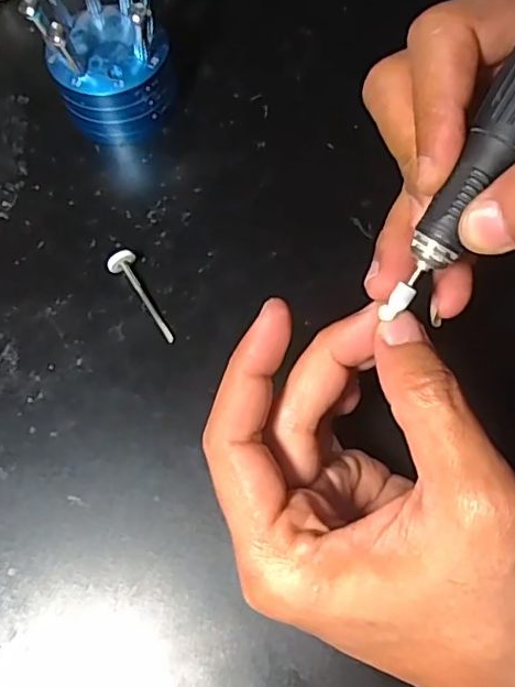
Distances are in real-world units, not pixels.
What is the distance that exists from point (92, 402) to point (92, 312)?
1.68 inches

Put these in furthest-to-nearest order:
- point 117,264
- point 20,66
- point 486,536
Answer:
point 20,66 > point 117,264 > point 486,536

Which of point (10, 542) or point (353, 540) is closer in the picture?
point (353, 540)

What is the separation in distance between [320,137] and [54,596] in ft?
0.79

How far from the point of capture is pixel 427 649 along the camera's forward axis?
0.17 metres

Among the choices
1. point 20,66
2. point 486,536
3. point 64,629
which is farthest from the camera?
point 20,66

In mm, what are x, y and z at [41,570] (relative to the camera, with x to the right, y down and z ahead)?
(-83, 86, 242)

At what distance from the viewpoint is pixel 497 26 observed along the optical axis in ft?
0.55

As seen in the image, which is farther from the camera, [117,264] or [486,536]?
[117,264]

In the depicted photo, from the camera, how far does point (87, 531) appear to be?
0.809ft

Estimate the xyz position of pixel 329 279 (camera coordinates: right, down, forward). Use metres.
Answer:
(0.034, -0.030, 0.284)

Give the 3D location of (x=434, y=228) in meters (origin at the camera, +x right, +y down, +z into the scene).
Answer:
(0.051, -0.033, 0.174)

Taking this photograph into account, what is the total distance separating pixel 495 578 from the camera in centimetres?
16.4

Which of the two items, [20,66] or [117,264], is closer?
[117,264]

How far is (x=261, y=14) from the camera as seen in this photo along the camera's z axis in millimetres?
346

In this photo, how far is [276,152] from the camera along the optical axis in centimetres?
31.0

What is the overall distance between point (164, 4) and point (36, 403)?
0.24m

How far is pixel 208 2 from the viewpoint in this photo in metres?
0.35

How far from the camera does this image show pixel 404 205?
0.653 feet

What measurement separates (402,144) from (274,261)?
0.11 m

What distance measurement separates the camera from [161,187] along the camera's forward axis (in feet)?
1.00

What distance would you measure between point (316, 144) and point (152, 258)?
10.4cm

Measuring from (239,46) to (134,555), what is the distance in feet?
0.88
